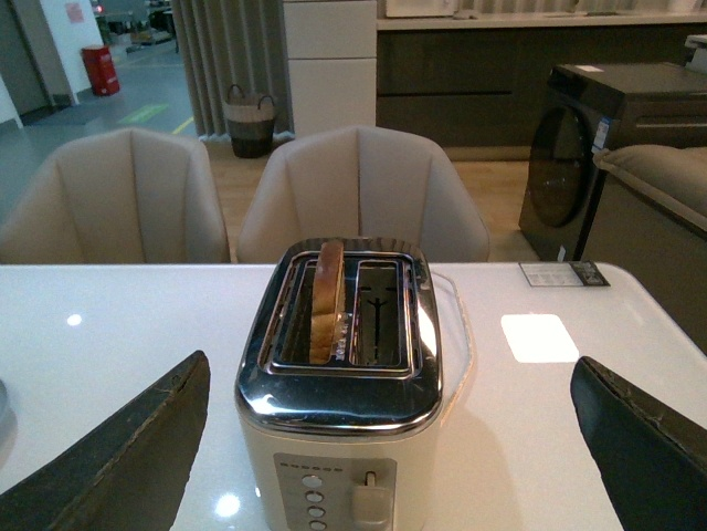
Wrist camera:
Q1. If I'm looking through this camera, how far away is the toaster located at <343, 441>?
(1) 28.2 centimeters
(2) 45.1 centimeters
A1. (1)

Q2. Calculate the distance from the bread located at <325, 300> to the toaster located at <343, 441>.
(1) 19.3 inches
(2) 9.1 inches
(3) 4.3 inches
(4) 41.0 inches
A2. (3)

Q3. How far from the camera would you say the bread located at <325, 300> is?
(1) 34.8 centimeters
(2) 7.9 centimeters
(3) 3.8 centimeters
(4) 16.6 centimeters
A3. (1)

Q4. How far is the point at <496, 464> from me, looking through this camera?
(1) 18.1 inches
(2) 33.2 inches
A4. (1)

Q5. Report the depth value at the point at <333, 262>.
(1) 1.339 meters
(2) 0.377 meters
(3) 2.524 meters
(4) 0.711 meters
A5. (2)

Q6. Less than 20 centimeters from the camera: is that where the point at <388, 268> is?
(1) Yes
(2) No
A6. (2)

